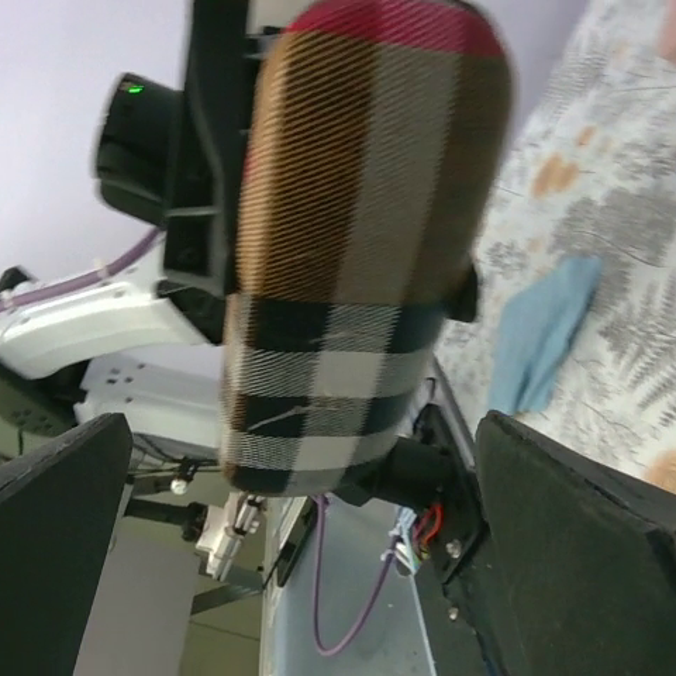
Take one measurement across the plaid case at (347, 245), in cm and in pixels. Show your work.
True size ≈ 5.8 cm
Opposite edges: (240, 230), (470, 264)
Size in pixels = sqrt((470 - 240)^2 + (264 - 230)^2) = 232 px
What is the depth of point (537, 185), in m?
0.607
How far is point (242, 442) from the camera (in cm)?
18.0
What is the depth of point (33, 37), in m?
0.684
